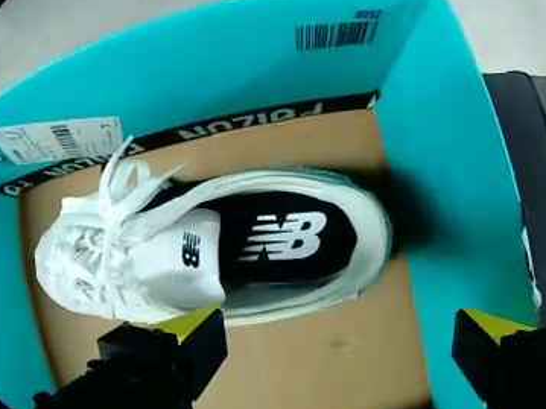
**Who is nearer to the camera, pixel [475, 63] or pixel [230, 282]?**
pixel [475, 63]

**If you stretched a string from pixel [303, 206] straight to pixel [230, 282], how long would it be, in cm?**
6.8

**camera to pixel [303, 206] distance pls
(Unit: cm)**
20.2

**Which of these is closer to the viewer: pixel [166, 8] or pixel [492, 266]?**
pixel [492, 266]

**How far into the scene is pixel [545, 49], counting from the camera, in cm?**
97.9

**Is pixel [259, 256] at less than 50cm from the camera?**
Yes.

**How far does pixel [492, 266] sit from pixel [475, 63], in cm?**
8.7

